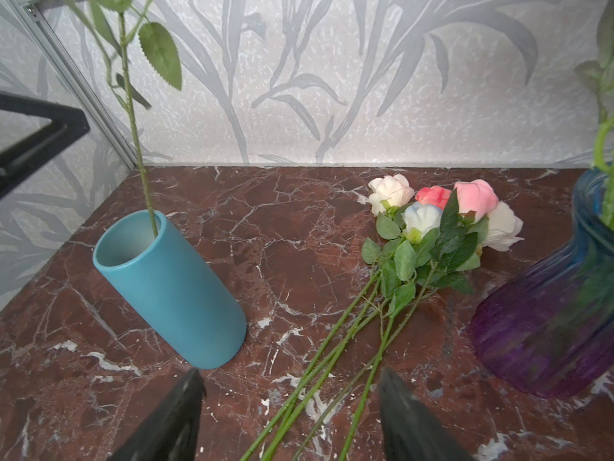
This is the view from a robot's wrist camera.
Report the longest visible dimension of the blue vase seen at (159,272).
21.6 cm
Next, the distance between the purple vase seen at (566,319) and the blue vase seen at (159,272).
35.3 cm
